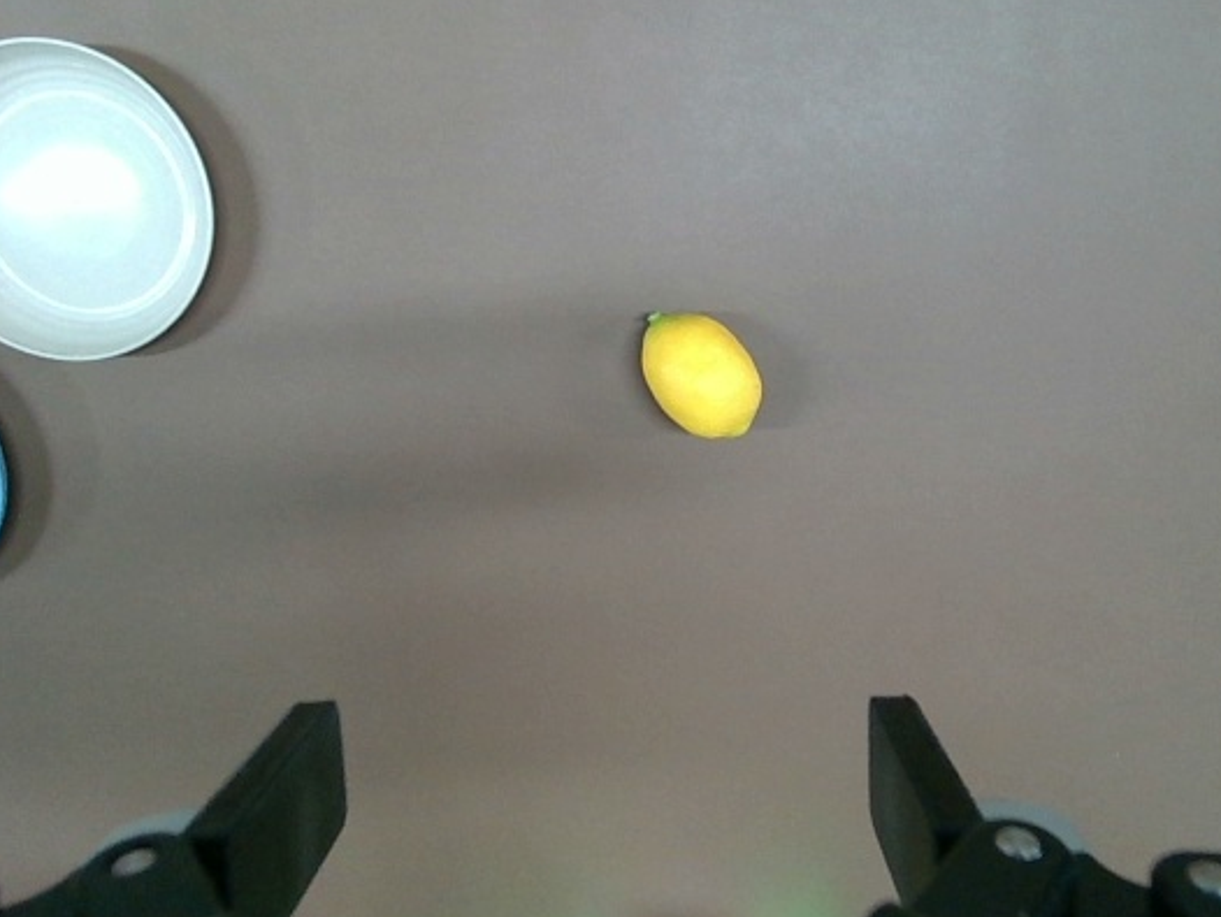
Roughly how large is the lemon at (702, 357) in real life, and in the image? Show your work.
True size ≈ 7.3 cm
Opposite edges: (702, 314), (702, 435)
Size in the image = 435 - 314 = 121 px
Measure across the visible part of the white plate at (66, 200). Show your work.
True size ≈ 19.9 cm
Opposite edges: (66, 42), (66, 358)
Size in the image = 358 - 42 = 316 px
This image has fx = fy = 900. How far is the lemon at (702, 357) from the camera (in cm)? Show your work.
Distance = focal length × true size / size in the image = 900 × 7.3 / 121 = 54.3 cm
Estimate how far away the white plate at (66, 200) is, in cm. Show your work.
Distance = focal length × true size / size in the image = 900 × 19.9 / 316 = 56.7 cm
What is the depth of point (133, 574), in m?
0.637
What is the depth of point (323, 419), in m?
0.608
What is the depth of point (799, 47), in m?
0.549
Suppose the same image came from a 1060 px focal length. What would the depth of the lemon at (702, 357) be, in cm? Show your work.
Distance = focal length × true size / size in the image = 1060 × 7.3 / 121 = 64.0 cm
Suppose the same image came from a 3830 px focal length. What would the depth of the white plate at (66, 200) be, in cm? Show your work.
Distance = focal length × true size / size in the image = 3830 × 19.9 / 316 = 241.2 cm
